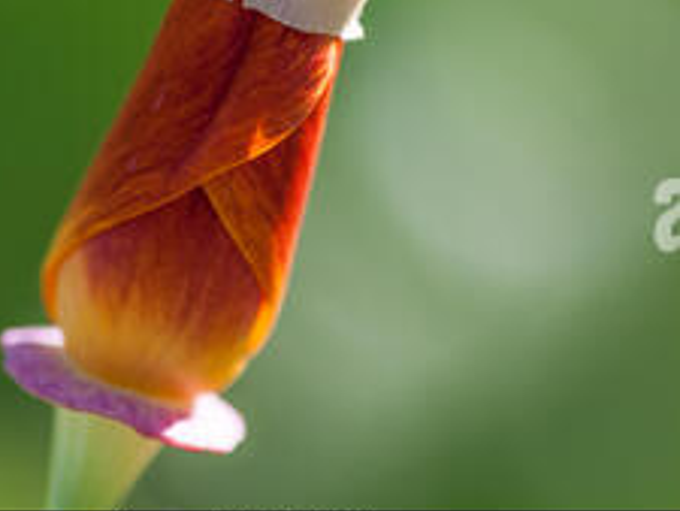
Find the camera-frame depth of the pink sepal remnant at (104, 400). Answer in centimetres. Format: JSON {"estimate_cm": 9.2}
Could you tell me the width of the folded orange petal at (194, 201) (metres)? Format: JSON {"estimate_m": 0.007}
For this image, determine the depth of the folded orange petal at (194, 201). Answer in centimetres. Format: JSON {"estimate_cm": 9.0}
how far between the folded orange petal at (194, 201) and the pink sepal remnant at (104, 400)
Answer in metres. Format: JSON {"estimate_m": 0.008}
